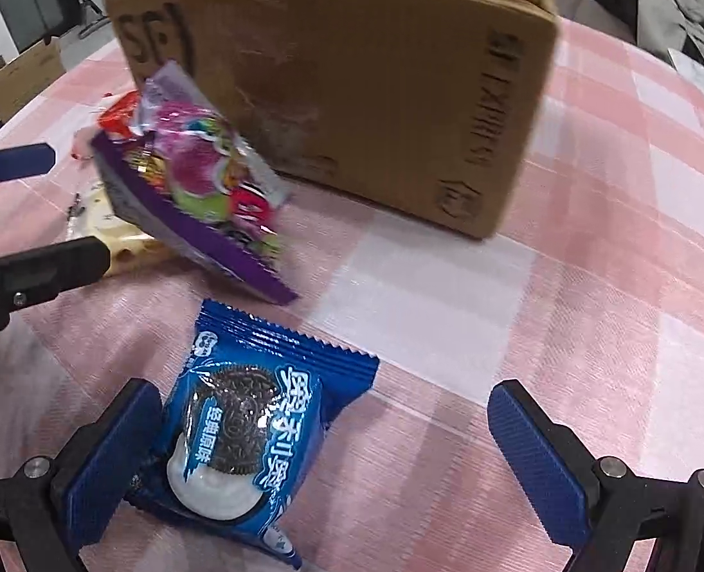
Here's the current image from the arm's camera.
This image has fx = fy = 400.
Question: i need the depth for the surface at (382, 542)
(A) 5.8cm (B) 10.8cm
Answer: (B) 10.8cm

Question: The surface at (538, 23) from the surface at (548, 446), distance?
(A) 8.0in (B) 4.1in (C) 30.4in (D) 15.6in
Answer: (B) 4.1in

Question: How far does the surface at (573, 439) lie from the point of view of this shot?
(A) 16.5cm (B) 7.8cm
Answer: (B) 7.8cm

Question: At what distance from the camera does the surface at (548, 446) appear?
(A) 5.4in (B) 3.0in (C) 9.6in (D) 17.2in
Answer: (B) 3.0in

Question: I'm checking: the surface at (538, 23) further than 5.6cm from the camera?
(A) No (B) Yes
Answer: (B) Yes

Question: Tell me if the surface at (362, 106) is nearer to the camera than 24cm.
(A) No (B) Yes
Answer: (B) Yes

